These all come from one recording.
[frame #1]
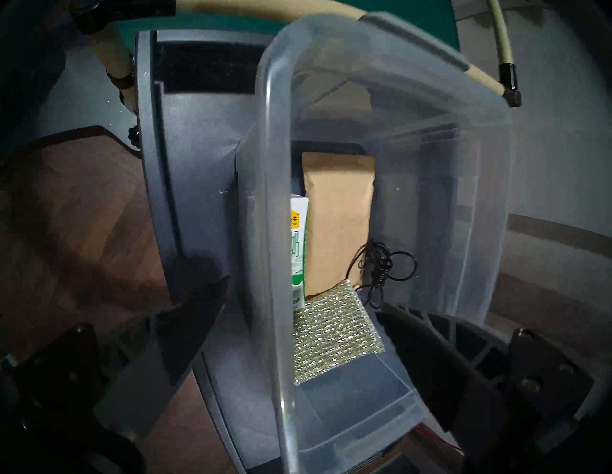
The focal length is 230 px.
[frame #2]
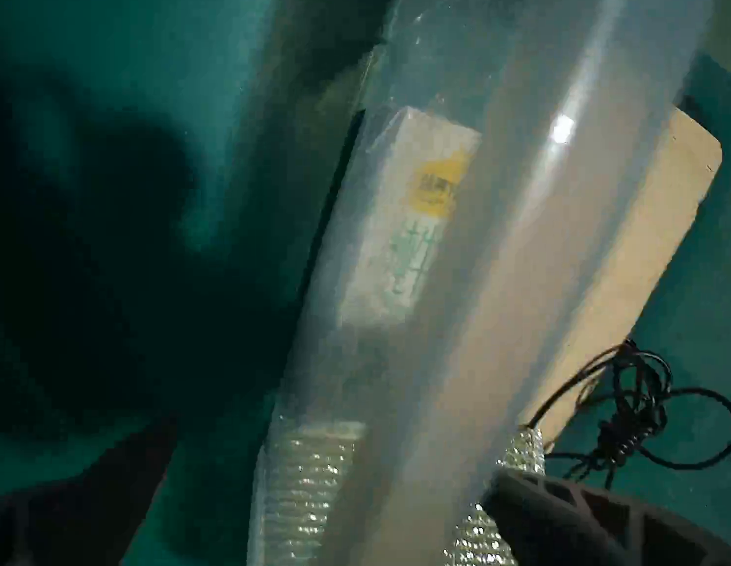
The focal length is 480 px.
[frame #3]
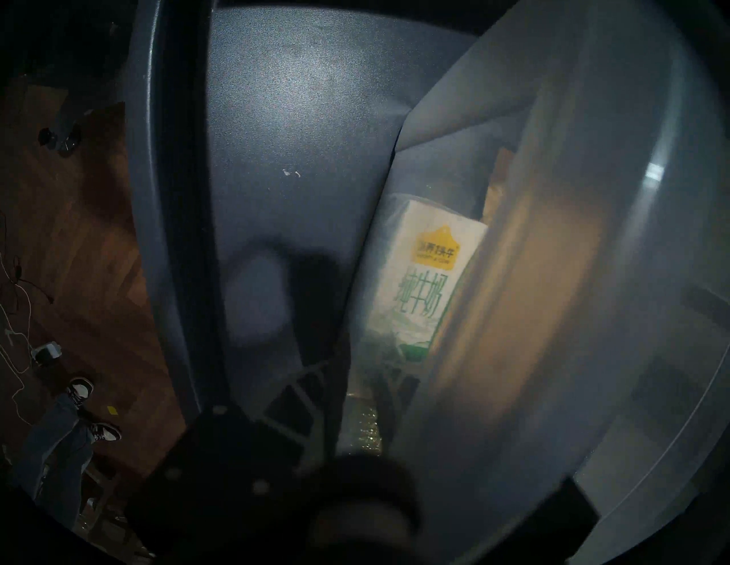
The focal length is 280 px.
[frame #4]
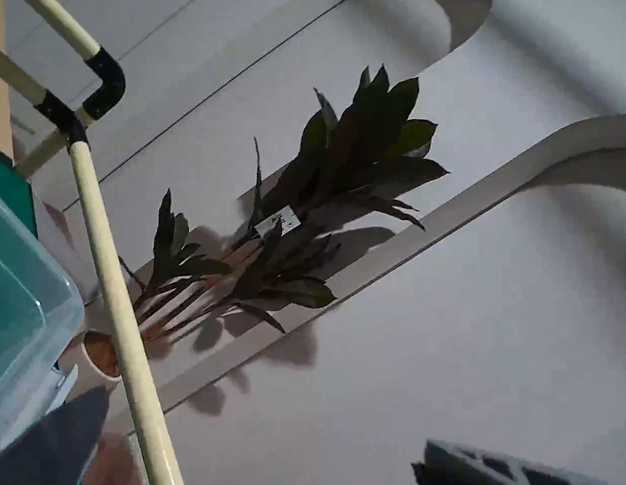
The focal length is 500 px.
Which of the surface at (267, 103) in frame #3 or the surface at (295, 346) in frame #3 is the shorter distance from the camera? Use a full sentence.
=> Of the surface at (267, 103) in frame #3 and the surface at (295, 346) in frame #3, the one in front from the camera's view is the surface at (267, 103) in frame #3.
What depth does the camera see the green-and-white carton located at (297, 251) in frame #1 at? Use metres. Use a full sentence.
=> As far as I can tell, the green-and-white carton located at (297, 251) in frame #1 is 0.240 m from the camera.
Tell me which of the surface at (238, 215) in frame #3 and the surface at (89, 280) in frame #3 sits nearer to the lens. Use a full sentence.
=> Depth-wise, of the surface at (238, 215) in frame #3 and the surface at (89, 280) in frame #3, the nearer is the surface at (238, 215) in frame #3.
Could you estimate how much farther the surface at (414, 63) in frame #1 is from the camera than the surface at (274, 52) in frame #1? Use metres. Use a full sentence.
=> How much farther the surface at (414, 63) in frame #1 is than the surface at (274, 52) in frame #1 from the camera: 0.027 m.
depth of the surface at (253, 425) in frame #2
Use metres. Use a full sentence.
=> The depth of the surface at (253, 425) in frame #2 is 0.219 m.
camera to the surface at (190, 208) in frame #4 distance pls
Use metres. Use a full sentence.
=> As far as I can tell, the surface at (190, 208) in frame #4 is 2.286 m from the camera.
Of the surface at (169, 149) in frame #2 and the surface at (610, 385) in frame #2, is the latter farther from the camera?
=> yes
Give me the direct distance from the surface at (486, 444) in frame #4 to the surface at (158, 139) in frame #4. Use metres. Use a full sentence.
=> The segment joining the surface at (486, 444) in frame #4 and the surface at (158, 139) in frame #4 has a length of 2.069 m.
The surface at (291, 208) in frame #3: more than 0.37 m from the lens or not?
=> no
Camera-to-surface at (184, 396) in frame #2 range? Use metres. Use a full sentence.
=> The distance from the camera to the surface at (184, 396) in frame #2 is 0.206 m.
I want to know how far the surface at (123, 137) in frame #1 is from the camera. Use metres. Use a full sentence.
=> The depth of the surface at (123, 137) in frame #1 is 0.735 m.
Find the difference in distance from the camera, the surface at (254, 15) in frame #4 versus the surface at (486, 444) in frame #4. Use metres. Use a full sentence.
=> The range offset of the surface at (254, 15) in frame #4 beyond the surface at (486, 444) in frame #4 is 0.904 m.
